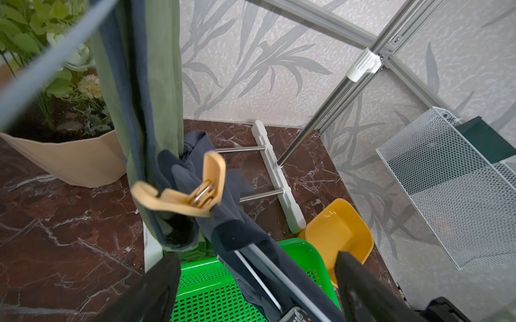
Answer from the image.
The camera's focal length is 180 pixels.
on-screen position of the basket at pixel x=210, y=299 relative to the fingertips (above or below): Below
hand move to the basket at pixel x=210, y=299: Left 96 mm / down 325 mm / forward 152 mm
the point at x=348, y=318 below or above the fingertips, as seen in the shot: Below
